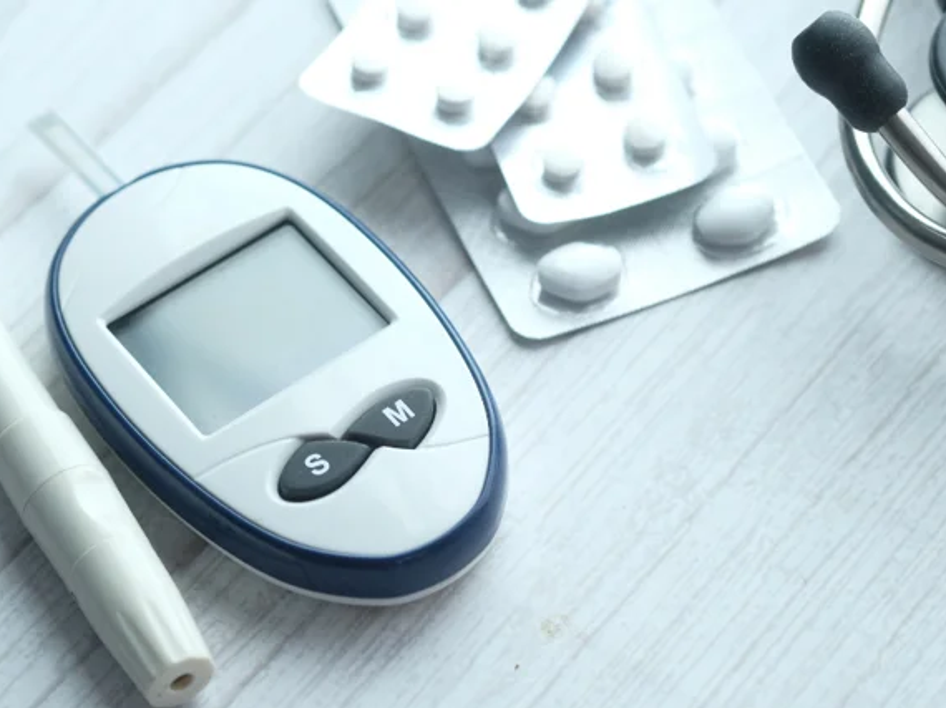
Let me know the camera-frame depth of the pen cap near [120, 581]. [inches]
I'd estimate 14.6 in.

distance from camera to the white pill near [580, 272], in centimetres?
About 40.4 cm from the camera.

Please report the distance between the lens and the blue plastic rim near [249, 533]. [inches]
I'd say 14.8 in.

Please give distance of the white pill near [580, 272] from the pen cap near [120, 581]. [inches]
Approximately 3.9 in.

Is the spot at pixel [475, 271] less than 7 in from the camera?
no

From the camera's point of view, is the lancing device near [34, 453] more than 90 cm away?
no

